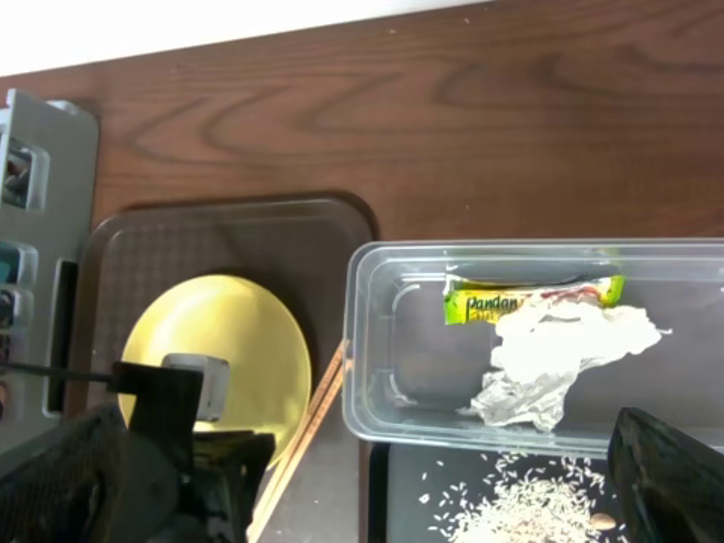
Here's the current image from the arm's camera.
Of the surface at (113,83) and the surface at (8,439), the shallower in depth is the surface at (8,439).
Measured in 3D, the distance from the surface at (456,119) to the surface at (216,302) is 284 mm.
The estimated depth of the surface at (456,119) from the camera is 453 mm.
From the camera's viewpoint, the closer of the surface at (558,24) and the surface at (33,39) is the surface at (558,24).
